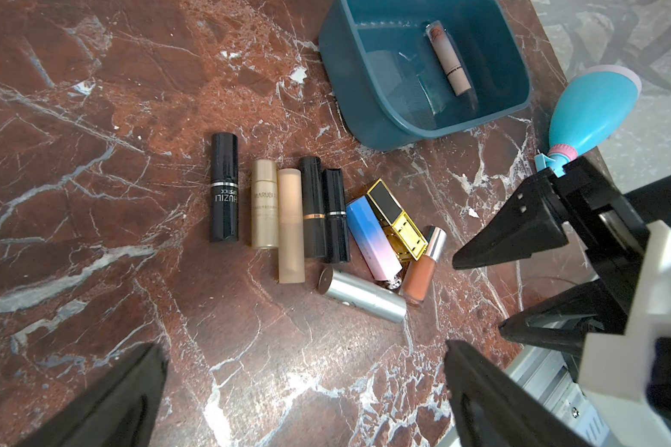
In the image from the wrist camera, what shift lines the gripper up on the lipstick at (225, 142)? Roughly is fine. 57 millimetres to the left, then 22 millimetres up.
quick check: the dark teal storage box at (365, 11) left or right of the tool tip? Right.
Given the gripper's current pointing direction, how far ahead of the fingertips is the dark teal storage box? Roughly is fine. About 305 millimetres.
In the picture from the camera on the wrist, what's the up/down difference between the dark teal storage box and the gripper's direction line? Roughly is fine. 111 millimetres up.
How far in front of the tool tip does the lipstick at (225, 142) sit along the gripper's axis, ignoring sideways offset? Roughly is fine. About 145 millimetres.
